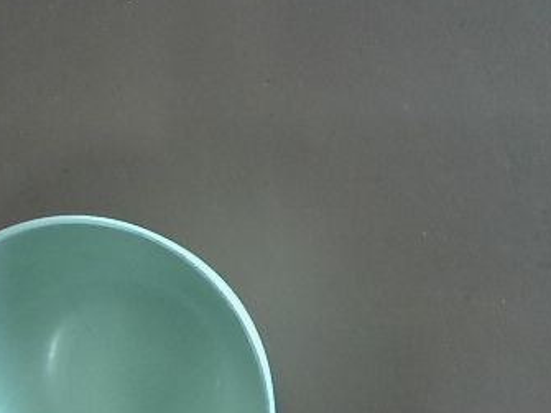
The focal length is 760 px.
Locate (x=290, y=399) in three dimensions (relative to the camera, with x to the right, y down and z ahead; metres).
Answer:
(0.006, 0.078, 0.309)

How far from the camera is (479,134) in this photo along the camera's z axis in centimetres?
29.2

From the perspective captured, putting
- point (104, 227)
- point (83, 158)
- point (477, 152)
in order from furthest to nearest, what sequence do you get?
point (83, 158) > point (477, 152) > point (104, 227)

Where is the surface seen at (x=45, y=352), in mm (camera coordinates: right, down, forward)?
(-91, 58, 308)

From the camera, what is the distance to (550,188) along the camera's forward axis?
0.289 meters

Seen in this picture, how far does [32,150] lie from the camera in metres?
0.323

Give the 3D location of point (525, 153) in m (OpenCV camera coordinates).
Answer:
(0.097, -0.020, 0.290)

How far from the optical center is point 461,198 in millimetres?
295

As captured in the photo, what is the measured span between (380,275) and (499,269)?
4.6 cm

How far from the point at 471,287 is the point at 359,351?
51mm

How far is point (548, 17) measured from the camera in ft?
0.940

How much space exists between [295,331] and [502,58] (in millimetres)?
136

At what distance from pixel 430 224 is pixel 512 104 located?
0.186ft

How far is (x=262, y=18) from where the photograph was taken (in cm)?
30.5

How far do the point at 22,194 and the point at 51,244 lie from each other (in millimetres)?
58

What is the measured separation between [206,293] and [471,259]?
104 millimetres

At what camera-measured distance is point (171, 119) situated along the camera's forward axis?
313 mm

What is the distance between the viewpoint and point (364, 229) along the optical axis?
30.1cm

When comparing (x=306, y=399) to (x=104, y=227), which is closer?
(x=104, y=227)

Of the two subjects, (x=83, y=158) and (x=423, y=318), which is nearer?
(x=423, y=318)

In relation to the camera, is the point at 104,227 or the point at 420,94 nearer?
the point at 104,227

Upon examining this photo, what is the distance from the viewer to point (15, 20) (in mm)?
322

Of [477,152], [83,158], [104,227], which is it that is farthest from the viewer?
[83,158]
